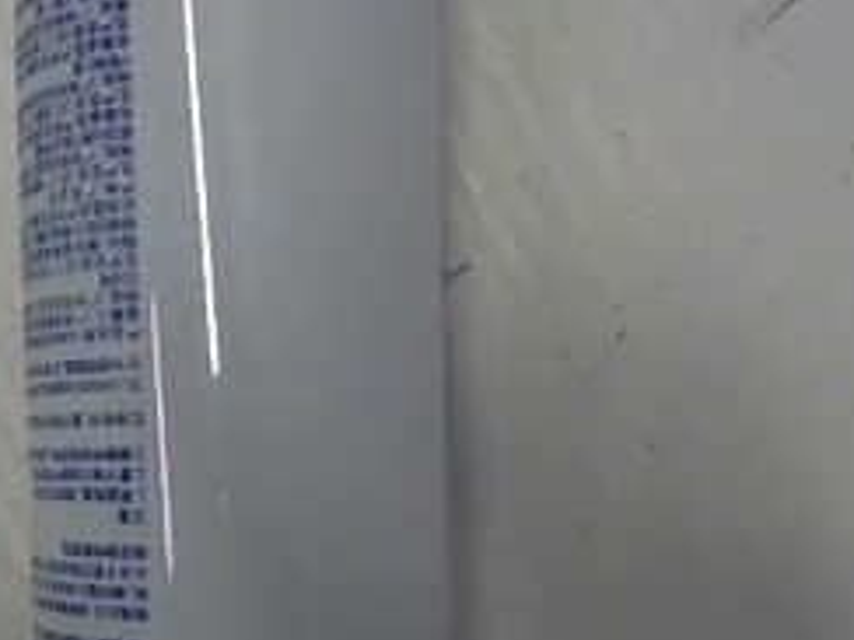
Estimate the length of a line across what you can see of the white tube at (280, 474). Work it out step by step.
Real size ≈ 4.2 cm
Edges: (26, 479), (446, 471)
Apparent size = √((446 - 26)² + (479 - 471)²) = 420 px
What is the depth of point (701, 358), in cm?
15.9
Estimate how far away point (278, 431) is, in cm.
12.6
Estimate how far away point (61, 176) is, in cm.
13.0
